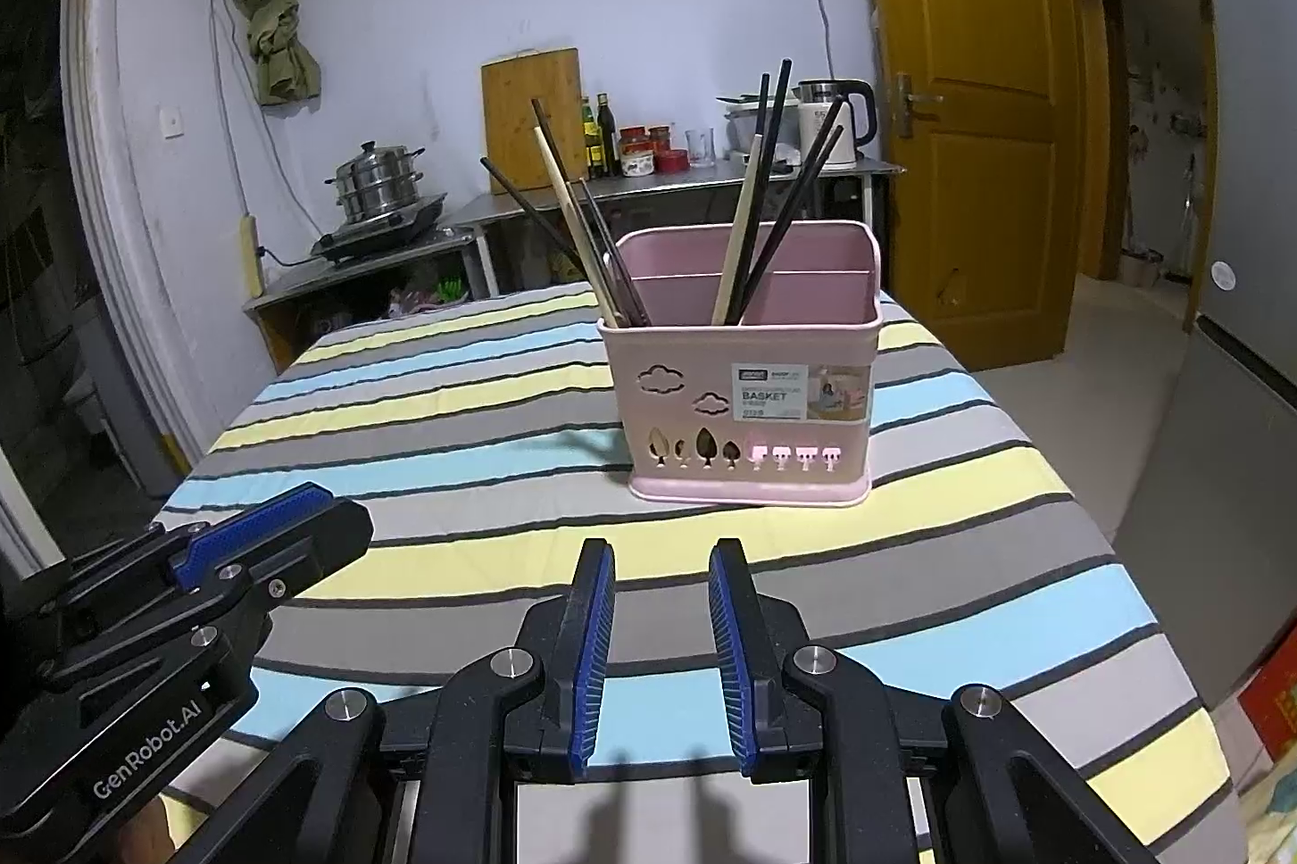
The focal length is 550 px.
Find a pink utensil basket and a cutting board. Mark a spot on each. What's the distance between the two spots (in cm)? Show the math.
Pink utensil basket: at (752, 413), depth ≈ 28.4 cm
Cutting board: at (549, 75), depth ≈ 139.4 cm
Gap across the image ≈ 108.8 cm
Depth gap = 139.4 - 28.4 = 111.0 cm
Total distance = sqrt(gap across the image^2 + depth gap^2) = sqrt(108.8^2 + 111.0^2) = 155.4 cm
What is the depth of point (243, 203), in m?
1.162
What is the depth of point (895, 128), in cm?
124.2
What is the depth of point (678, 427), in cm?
30.1
